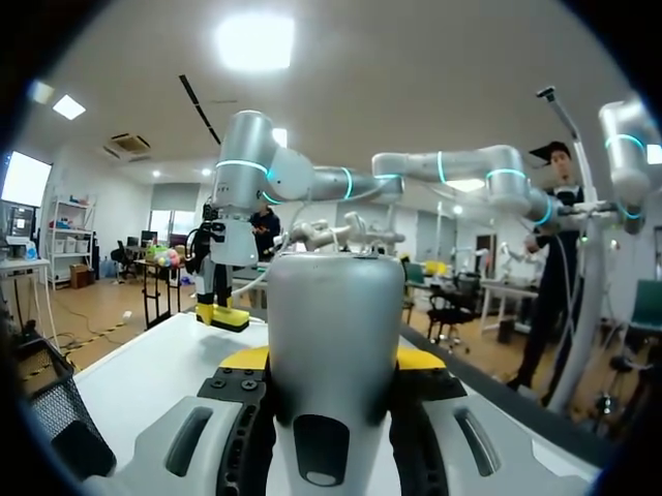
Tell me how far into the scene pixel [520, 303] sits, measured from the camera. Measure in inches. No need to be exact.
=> I'd say 108 in.
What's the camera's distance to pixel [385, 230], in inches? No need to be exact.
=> Roughly 80 in from the viewpoint.
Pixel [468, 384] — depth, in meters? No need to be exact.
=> About 0.28 m.
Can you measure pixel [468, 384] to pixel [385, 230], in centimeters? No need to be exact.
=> Roughly 183 cm in a straight line.
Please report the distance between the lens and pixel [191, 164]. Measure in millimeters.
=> About 3538 mm.
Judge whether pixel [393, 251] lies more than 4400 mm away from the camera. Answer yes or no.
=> No
